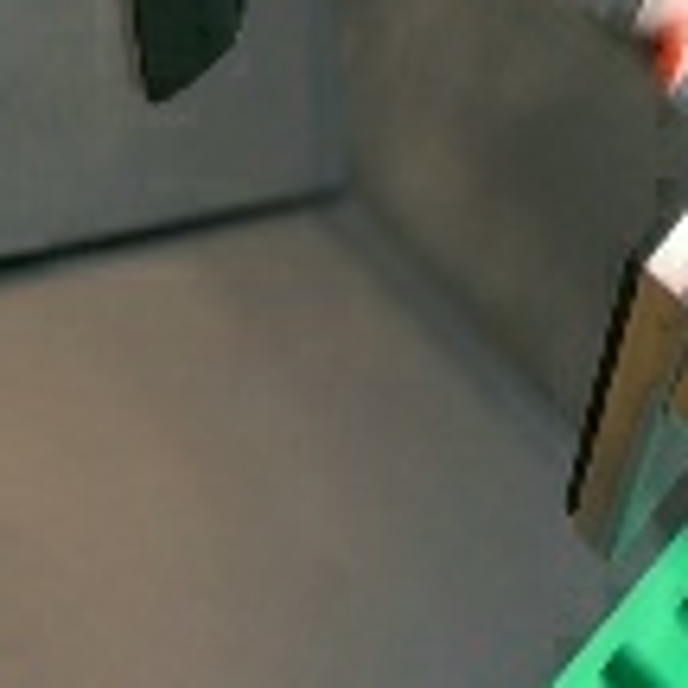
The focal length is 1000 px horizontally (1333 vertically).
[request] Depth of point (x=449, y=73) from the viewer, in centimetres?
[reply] Point (x=449, y=73) sits about 60.8 centimetres away.
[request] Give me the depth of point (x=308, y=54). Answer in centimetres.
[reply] Approximately 62.3 centimetres.
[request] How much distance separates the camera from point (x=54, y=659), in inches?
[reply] That's 12.8 inches.
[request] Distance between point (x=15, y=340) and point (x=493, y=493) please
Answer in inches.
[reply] Around 9.3 inches, point to point.
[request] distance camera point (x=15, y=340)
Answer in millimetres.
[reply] About 415 millimetres from the camera.
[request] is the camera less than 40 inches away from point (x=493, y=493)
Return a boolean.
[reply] true
